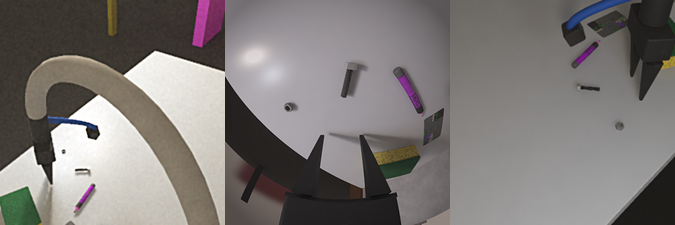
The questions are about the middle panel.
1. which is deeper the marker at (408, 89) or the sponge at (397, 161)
The sponge
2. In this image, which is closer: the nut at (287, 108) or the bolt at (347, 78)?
The bolt
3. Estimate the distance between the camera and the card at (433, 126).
Approximately 5.6 inches
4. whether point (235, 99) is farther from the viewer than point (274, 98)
Yes
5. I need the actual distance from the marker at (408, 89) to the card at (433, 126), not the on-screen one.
Approximately 4.9 inches
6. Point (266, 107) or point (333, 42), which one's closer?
Point (333, 42)
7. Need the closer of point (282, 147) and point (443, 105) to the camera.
Point (443, 105)
